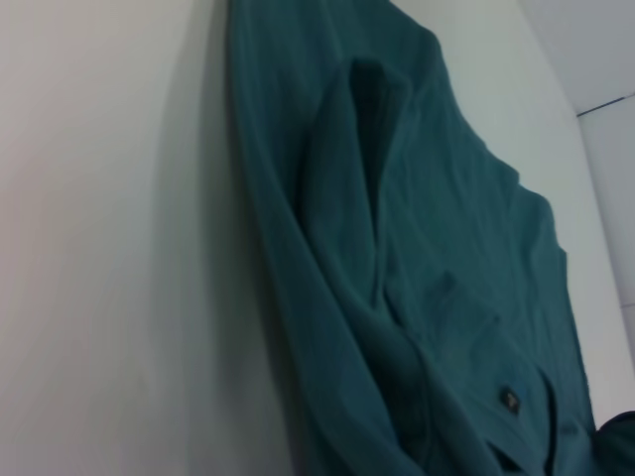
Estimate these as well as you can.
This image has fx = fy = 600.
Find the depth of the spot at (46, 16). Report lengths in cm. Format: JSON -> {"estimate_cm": 19.0}
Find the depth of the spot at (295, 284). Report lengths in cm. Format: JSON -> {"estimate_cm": 22.8}
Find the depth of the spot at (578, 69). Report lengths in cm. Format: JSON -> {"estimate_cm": 105.1}
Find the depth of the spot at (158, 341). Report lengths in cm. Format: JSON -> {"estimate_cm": 18.8}
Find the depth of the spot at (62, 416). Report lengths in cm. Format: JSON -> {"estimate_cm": 15.6}
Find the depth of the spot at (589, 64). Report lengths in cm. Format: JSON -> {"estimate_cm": 103.9}
